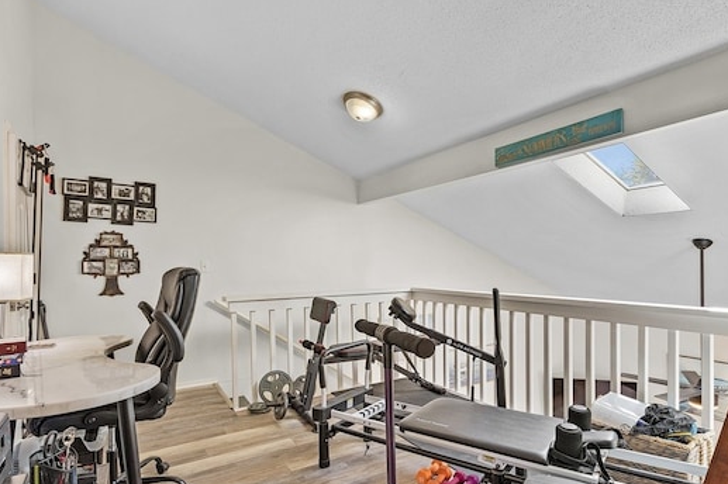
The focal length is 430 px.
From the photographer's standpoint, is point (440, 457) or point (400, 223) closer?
point (440, 457)

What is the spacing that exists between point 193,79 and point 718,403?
528cm

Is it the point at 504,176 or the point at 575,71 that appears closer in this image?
the point at 575,71

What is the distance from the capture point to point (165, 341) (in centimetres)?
189

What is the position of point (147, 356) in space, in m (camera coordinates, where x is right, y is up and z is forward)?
(-0.99, -0.53, 1.98)

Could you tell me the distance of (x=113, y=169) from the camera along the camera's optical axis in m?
3.86

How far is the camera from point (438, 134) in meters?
3.22

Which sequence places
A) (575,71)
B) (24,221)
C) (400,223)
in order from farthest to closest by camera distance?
(400,223)
(24,221)
(575,71)

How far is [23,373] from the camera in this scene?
1.50 meters

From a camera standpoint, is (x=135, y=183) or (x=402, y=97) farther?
(x=135, y=183)

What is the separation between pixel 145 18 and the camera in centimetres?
332

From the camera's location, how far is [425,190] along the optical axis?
152 inches

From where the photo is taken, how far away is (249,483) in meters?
2.17

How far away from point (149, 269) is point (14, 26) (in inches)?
76.7

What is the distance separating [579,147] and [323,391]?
2.02 m

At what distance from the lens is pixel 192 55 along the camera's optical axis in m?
3.56

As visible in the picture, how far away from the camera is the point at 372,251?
490 centimetres

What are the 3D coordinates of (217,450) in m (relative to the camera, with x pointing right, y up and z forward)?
(-0.88, -1.26, 2.57)

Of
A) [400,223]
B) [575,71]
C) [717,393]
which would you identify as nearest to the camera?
[575,71]

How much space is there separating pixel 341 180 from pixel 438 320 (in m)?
1.92

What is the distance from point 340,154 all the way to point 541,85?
2275 millimetres

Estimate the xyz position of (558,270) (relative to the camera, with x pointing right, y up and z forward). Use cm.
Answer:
(214, -32, 457)

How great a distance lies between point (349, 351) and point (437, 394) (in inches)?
25.9
